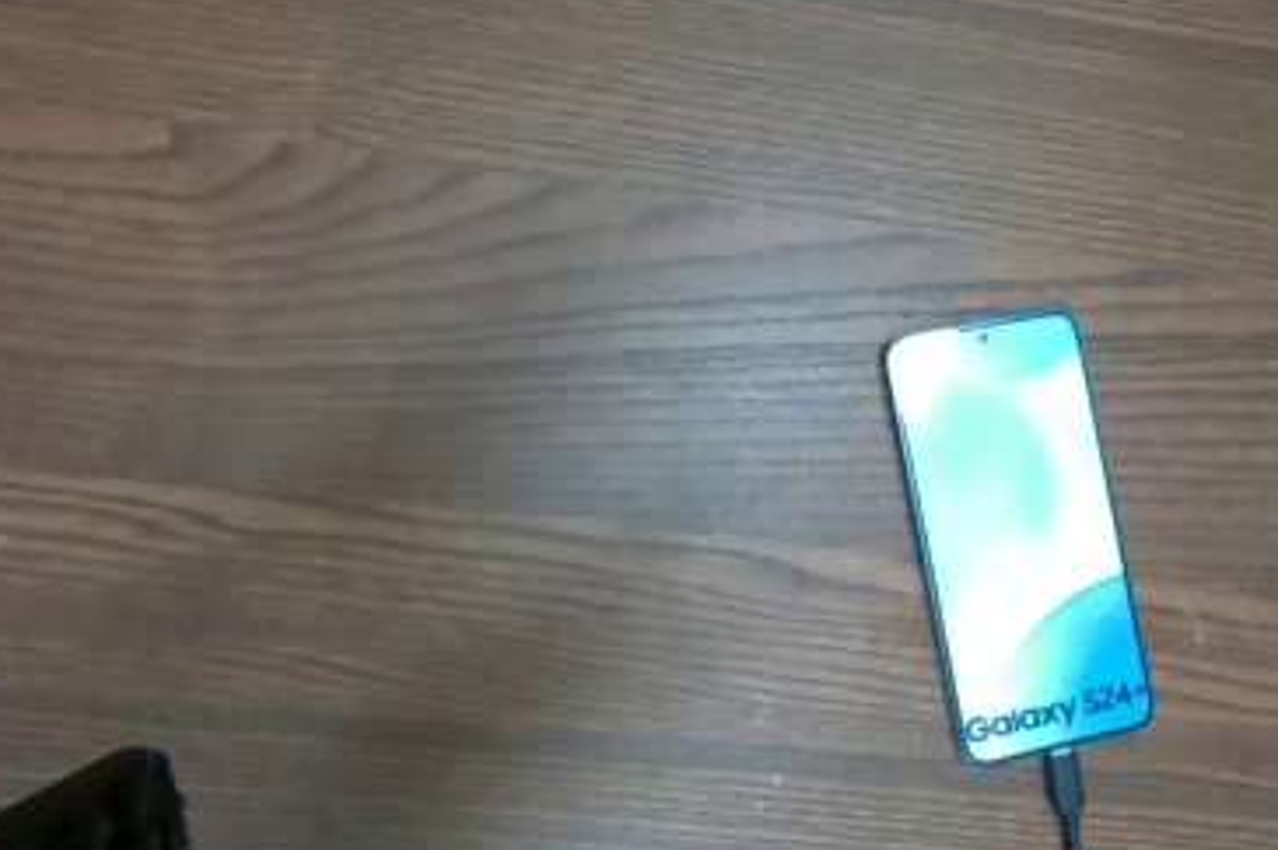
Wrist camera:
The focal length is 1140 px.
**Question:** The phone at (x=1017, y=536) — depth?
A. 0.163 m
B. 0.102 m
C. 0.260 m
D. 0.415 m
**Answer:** D. 0.415 m

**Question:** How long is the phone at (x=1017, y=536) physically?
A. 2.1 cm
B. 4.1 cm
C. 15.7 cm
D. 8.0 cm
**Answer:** C. 15.7 cm

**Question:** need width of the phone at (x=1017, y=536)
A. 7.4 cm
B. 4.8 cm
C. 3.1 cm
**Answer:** A. 7.4 cm

